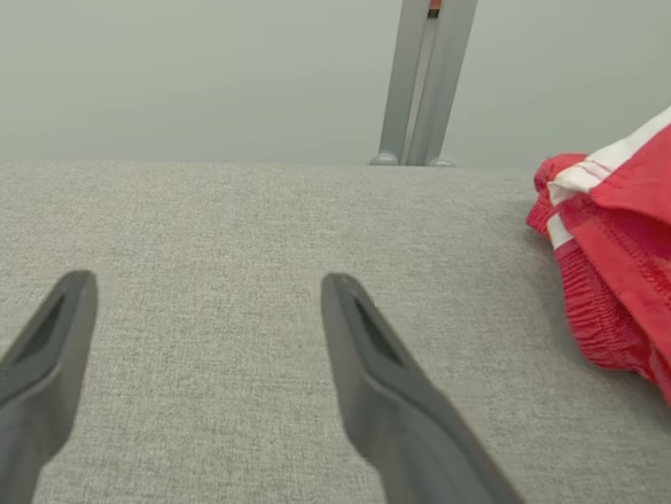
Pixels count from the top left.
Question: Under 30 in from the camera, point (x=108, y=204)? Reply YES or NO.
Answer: YES

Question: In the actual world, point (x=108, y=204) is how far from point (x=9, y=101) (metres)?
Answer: About 0.449 m apart.

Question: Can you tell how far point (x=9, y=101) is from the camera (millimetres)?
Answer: Depth: 669 mm.

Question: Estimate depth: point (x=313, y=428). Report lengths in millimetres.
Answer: About 226 mm.

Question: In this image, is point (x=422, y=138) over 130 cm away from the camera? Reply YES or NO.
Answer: NO

